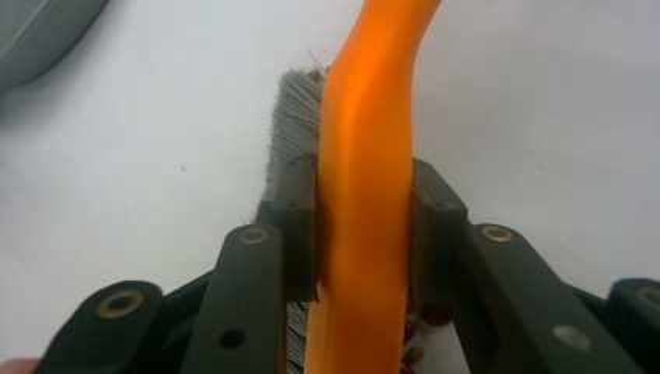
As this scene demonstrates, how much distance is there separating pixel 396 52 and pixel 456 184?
2.30 inches

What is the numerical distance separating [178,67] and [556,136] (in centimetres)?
16.9

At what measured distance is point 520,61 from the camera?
0.114 metres

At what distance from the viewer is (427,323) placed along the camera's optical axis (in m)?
0.113

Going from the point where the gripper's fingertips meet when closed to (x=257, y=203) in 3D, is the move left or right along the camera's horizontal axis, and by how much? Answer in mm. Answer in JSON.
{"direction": "left", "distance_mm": 39}

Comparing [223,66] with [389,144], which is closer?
[389,144]

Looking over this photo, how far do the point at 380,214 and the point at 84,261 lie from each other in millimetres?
176

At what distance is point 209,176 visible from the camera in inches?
6.12

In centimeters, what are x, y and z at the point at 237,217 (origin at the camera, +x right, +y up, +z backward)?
(-4.0, -1.3, -14.7)

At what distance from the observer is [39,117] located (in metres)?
0.209

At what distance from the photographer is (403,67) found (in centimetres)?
7.8

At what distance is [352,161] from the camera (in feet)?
0.256

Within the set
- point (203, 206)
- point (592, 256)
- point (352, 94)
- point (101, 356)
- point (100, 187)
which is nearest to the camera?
point (101, 356)

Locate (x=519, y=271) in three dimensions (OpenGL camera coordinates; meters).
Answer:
(0.034, -0.015, -0.060)

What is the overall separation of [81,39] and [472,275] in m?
0.247

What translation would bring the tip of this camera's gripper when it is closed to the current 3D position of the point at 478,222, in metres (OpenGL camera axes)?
(0.041, -0.005, 0.000)

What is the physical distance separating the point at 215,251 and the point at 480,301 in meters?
0.116

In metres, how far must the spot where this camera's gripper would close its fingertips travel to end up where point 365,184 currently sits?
0.034

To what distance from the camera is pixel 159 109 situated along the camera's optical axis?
0.566ft

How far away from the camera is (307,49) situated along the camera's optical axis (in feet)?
0.477

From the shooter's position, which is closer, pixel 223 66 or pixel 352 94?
pixel 352 94

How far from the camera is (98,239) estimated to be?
17.7 cm

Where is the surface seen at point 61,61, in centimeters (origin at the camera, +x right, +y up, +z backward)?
(-16.5, 7.7, -20.7)

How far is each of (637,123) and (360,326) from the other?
0.334ft

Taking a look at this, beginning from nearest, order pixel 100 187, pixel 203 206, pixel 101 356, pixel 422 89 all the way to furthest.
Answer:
pixel 101 356, pixel 422 89, pixel 203 206, pixel 100 187

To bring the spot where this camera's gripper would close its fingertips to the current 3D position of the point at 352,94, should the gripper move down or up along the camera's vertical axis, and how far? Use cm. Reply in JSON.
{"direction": "up", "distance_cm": 2.7}

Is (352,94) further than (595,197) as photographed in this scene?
No
